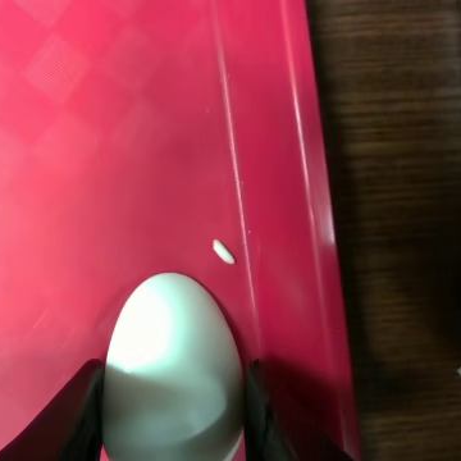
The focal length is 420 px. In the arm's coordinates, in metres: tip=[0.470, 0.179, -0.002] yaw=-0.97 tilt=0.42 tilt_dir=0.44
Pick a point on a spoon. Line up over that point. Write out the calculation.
Spoon: pixel (170, 346)
Where the gripper would land: (171, 381)
Offset right in the picture ≈ 0.000 m
Offset up in the picture ≈ 0.010 m
Picture right, in the arm's axes = (cos(yaw), sin(yaw)) = (cos(-0.97), sin(-0.97)) = (0.565, -0.825)
Picture up, in the arm's axes = (-sin(yaw), cos(yaw)) = (0.825, 0.565)
Move = offset right * picture right + offset up * picture up = 0.000 * (0.565, -0.825) + 0.010 * (0.825, 0.565) = (0.008, 0.006) m
Target = tip + move = (0.470, 0.179) + (0.008, 0.006) = (0.478, 0.185) m
Length of the move = sqrt(0.008^2 + 0.006^2) = 0.010 m
Lined up already (within 0.02 m)? 0.010 < 0.02, so yes
